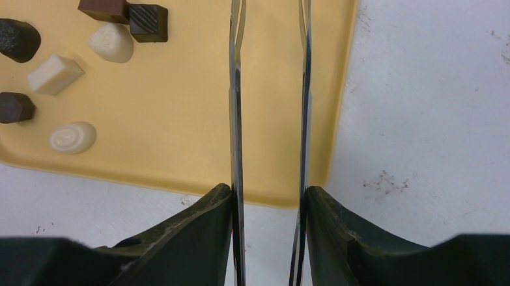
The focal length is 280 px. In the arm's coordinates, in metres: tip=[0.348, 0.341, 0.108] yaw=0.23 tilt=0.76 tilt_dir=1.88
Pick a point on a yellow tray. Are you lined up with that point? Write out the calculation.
Yellow tray: at (152, 100)
Where the gripper would land if lowered vertically: (278, 164)
Offset right in the image ≈ -0.108 m
Offset up in the image ≈ 0.054 m
Image right, in the arm's axes = (cos(yaw), sin(yaw)) = (cos(0.23), sin(0.23)) = (0.974, 0.228)
Image up, in the arm's axes = (-sin(yaw), cos(yaw)) = (-0.228, 0.974)
Move = offset right × image right + offset up × image up = -0.108 × (0.974, 0.228) + 0.054 × (-0.228, 0.974) = (-0.118, 0.028) m
Goal = tip + move = (0.348, 0.341) + (-0.118, 0.028) = (0.230, 0.369) m
Distance to move = √((-0.118)² + 0.028²) = 0.121 m
Lined up (within 0.02 m)? 0.121 ≥ 0.02, so no
